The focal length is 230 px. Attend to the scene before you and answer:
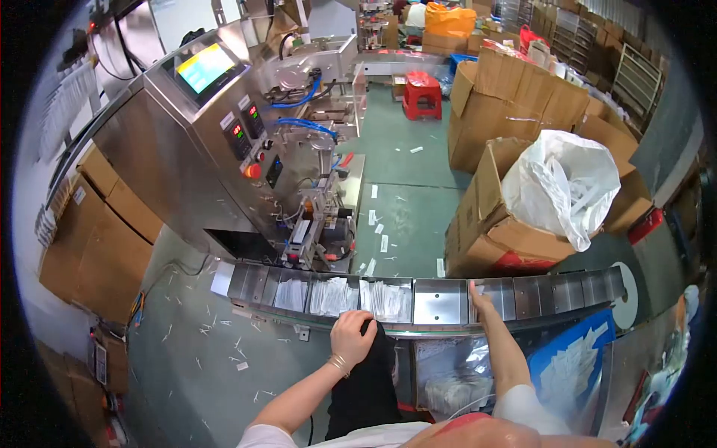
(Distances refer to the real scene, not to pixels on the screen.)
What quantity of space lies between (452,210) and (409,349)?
761 mm

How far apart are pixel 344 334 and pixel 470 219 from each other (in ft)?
1.851

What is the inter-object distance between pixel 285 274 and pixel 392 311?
0.397 metres

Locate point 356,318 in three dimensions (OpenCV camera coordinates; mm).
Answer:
(-19, 203, 438)

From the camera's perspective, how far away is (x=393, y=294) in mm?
609

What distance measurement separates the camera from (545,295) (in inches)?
23.07

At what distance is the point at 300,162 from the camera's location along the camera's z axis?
87.7 cm

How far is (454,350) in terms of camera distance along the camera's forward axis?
0.725 metres

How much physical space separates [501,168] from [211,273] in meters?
1.415

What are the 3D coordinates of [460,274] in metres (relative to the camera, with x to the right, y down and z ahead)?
(0.375, 0.221, 0.837)

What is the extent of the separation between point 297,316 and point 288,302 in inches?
2.12

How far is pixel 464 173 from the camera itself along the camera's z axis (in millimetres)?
1328

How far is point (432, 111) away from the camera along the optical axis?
162.3cm

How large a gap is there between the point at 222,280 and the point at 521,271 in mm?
1052

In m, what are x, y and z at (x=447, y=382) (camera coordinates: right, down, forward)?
(0.272, 0.540, 0.582)

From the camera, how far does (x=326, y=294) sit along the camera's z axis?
0.635 metres

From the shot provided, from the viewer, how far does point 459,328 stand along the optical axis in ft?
1.949

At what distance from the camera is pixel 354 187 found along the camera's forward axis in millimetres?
1121
